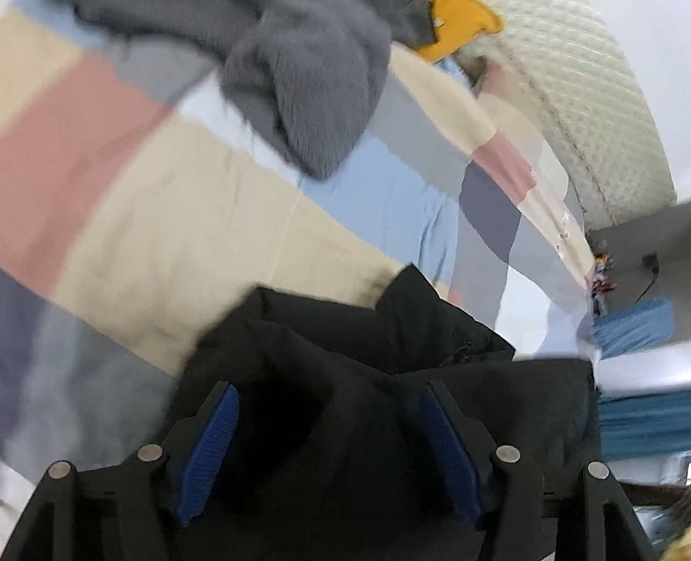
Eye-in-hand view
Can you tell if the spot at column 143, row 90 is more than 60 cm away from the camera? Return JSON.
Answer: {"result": false}
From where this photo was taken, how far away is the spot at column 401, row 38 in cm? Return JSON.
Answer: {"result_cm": 58.1}
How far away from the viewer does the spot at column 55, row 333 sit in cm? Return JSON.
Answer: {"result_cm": 19.2}
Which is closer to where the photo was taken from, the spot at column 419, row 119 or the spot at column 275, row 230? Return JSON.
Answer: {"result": "spot at column 275, row 230"}
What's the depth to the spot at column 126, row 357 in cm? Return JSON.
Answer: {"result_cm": 22.7}
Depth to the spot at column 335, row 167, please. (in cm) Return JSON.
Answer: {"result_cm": 40.4}
